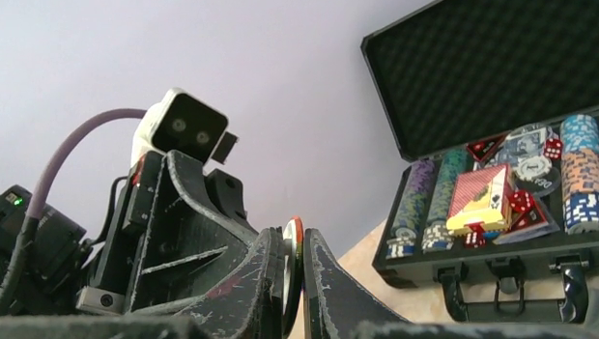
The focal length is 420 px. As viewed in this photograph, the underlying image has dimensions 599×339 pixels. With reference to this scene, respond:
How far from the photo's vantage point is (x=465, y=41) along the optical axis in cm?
57.0

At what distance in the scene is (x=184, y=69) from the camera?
60.5cm

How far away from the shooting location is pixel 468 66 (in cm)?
57.9

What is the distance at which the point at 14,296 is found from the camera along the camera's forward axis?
230 mm

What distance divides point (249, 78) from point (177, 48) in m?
0.110

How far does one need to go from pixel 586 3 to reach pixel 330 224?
47.6cm

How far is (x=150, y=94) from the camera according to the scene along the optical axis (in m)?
0.600

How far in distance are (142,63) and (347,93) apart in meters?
0.312

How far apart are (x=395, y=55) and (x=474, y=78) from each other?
0.397 ft

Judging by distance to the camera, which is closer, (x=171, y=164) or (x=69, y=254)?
(x=171, y=164)

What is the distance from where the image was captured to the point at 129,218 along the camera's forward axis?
0.212 m

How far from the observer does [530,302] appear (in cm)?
39.8

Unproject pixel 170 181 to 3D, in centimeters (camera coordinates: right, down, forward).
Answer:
(-7.2, 0.7, 23.4)

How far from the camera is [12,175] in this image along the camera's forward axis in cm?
57.6

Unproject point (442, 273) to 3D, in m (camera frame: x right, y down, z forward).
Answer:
(0.162, 0.118, 0.465)

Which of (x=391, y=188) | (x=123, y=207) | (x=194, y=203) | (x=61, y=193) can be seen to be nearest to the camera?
(x=194, y=203)

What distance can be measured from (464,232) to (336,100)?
0.999ft

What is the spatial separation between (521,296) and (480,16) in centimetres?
35.9

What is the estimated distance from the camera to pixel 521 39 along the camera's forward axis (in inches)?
20.99

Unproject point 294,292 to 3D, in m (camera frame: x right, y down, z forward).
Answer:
(-0.001, 0.035, 0.120)

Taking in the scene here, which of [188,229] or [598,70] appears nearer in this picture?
[188,229]

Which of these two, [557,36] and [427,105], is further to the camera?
[427,105]

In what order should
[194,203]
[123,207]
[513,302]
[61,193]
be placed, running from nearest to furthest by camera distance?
[194,203], [123,207], [513,302], [61,193]
